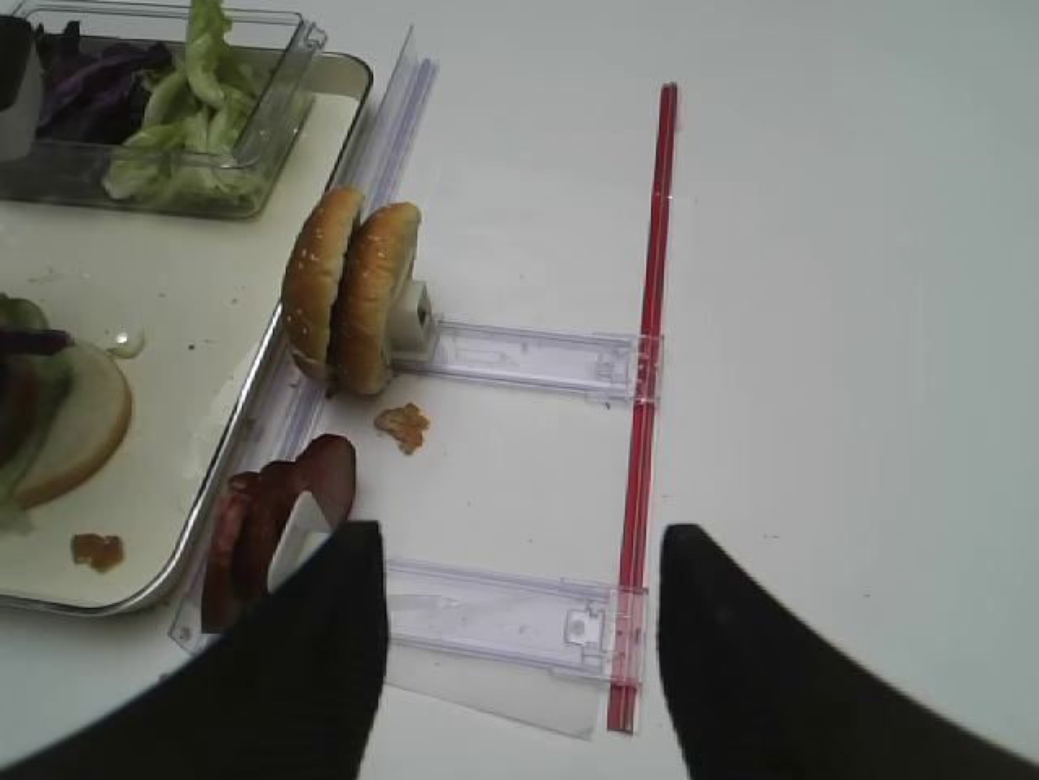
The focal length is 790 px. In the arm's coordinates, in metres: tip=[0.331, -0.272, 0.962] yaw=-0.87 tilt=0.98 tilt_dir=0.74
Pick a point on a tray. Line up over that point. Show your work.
Tray: at (185, 283)
Where the gripper would land: (547, 778)
Gap right in the picture ≈ -0.186 m
Gap up in the picture ≈ 0.234 m
Picture right, in the arm's axes = (cos(yaw), sin(yaw)) = (cos(-0.87), sin(-0.87)) = (0.645, -0.764)
Picture up, in the arm's axes = (-sin(yaw), cos(yaw)) = (0.764, 0.645)
Move = gap right · picture right + gap up · picture up = -0.186 · (0.645, -0.764) + 0.234 · (0.764, 0.645) = (0.059, 0.293) m
Target = tip + move = (0.331, -0.272) + (0.059, 0.293) = (0.390, 0.021) m
Length of the move = √(0.059² + 0.293²) = 0.299 m
Lined up already (within 0.02 m)? 0.299 ≥ 0.02, so no
